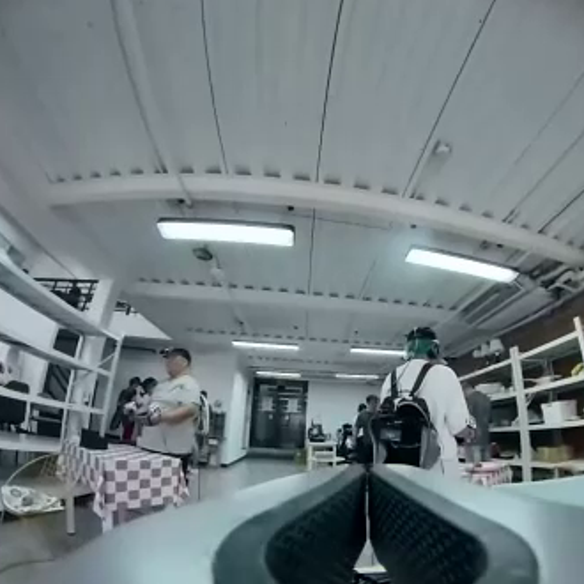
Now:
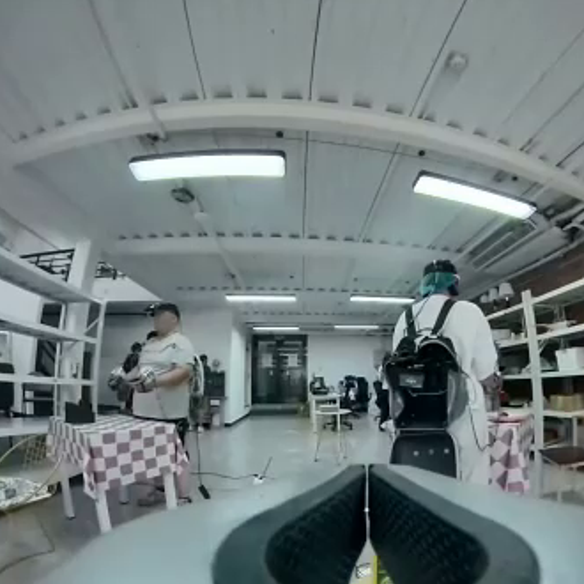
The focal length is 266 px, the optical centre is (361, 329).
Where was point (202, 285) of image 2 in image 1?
[211, 329]
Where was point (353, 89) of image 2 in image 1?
[353, 173]
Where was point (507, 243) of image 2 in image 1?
[495, 302]
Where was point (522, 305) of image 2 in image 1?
[511, 360]
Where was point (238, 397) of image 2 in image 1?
[236, 438]
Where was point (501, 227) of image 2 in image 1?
[489, 289]
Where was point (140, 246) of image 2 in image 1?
[158, 290]
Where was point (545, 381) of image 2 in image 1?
[533, 433]
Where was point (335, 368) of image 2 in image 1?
[333, 416]
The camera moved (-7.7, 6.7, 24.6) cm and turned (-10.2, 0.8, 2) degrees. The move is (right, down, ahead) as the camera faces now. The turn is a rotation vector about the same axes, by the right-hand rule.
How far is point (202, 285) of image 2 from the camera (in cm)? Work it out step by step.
Same point in image 1: (211, 329)
Lens distortion: too large to triangulate
Estimated depth ≈ 475.0 cm
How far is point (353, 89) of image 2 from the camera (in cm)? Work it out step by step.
Same point in image 1: (353, 173)
Lens distortion: too large to triangulate
Estimated depth ≈ 143.4 cm
